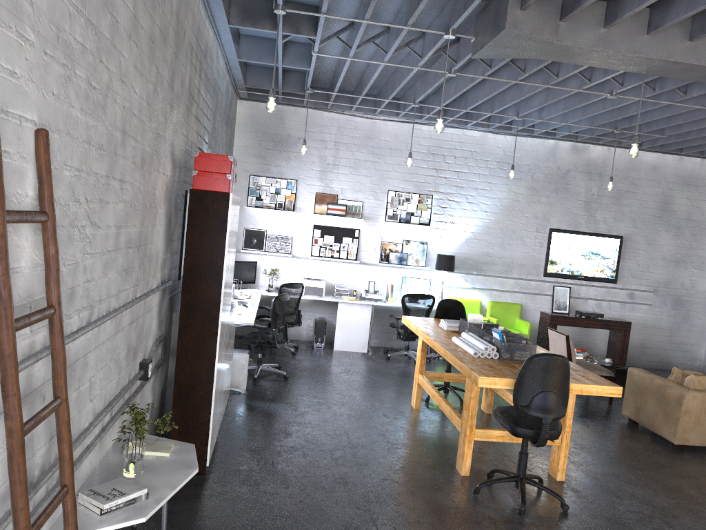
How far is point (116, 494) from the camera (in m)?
2.81
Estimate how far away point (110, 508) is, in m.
2.82
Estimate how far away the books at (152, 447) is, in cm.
346.7
